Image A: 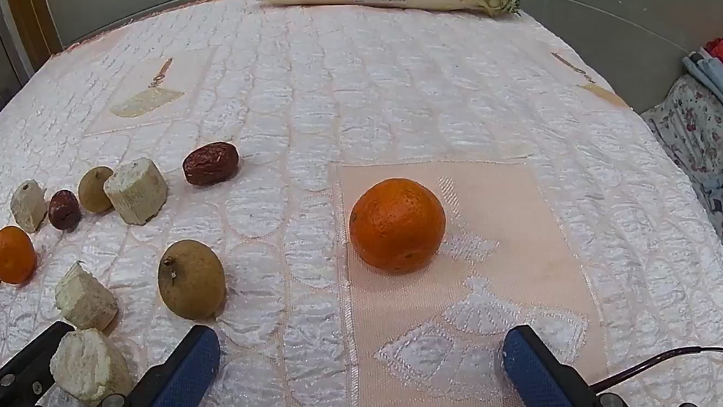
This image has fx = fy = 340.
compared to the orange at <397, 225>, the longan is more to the left in this shot.
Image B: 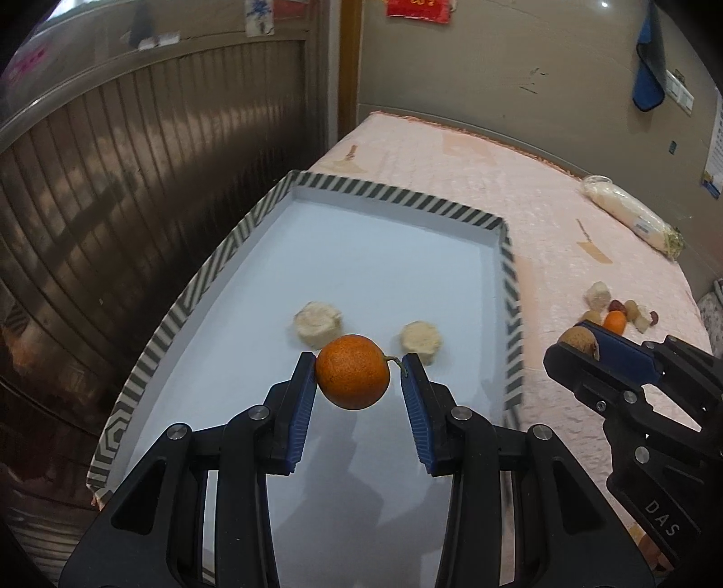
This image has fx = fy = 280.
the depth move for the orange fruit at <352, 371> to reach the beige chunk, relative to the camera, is farther
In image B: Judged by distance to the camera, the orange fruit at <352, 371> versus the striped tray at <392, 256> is closer.
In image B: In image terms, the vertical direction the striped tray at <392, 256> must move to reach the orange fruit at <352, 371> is down.
